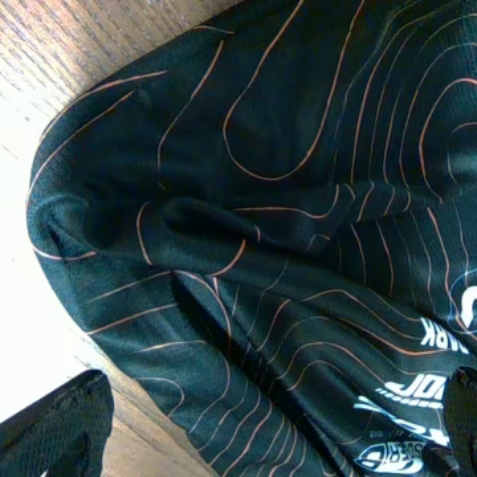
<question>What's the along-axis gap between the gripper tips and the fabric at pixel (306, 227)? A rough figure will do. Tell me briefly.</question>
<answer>88 millimeters from the fingertips.</answer>
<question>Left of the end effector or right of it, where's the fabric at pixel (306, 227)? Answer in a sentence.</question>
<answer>The answer is right.</answer>
